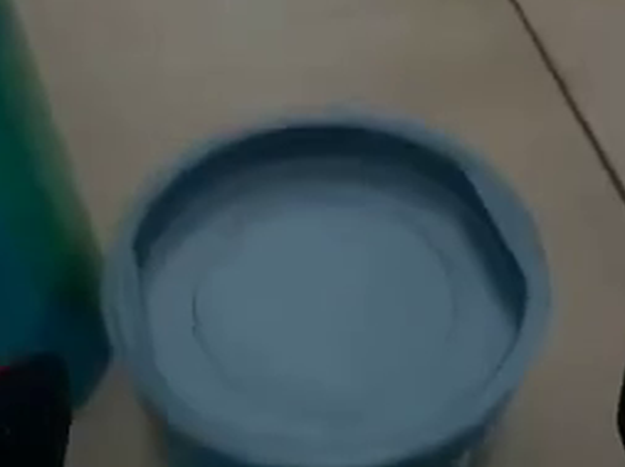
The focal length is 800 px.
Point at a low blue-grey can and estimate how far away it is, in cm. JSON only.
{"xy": [324, 317], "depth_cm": 12.1}
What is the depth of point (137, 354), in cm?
11.3
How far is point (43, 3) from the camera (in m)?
0.220
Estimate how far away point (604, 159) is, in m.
0.173
